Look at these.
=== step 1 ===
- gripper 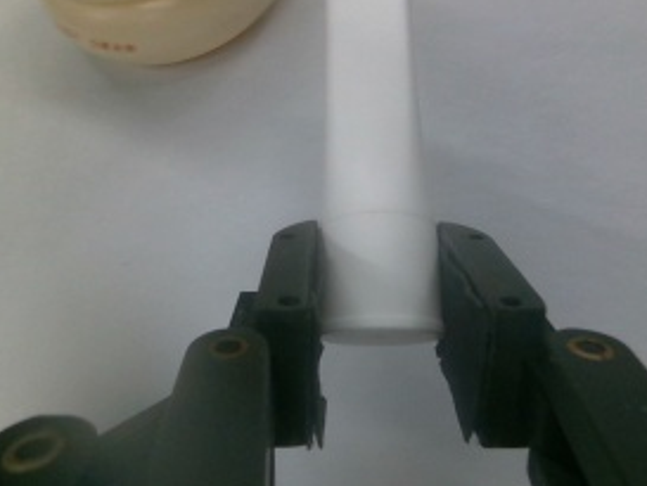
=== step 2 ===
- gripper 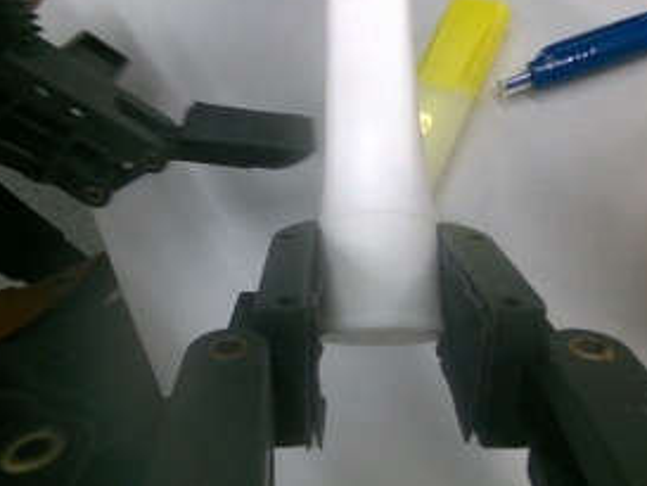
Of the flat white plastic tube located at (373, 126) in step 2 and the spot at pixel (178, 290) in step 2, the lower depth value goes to the flat white plastic tube located at (373, 126) in step 2.
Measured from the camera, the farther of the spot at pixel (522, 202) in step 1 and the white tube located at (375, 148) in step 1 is the spot at pixel (522, 202) in step 1.
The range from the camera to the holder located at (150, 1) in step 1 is 166 millimetres.
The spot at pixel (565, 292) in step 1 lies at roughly 146 millimetres from the camera.
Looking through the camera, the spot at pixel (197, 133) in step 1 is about 187 millimetres away.
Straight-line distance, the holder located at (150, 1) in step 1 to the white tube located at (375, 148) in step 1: 122 millimetres.
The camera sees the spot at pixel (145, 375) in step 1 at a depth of 161 millimetres.
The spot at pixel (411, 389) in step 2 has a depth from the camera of 166 millimetres.
